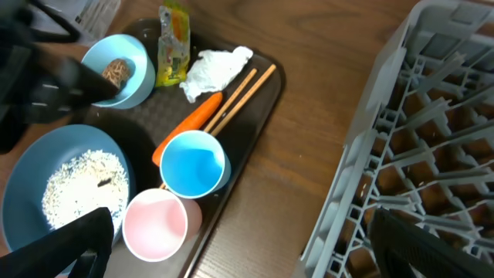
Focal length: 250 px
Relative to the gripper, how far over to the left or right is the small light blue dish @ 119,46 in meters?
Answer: Left 0.204 m.
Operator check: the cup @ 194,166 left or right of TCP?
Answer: Left.
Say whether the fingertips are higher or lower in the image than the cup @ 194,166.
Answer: Lower.
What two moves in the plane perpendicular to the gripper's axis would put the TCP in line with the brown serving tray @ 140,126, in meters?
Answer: Left 0.169 m, down 0.078 m.
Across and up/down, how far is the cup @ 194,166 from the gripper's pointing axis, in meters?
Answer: Left 0.069 m, down 0.106 m.
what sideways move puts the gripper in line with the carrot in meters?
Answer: Left 0.073 m.
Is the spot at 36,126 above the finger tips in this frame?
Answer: Yes.
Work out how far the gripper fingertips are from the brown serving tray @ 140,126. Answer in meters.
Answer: 0.351 m.
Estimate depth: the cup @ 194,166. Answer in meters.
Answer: 0.341 m.
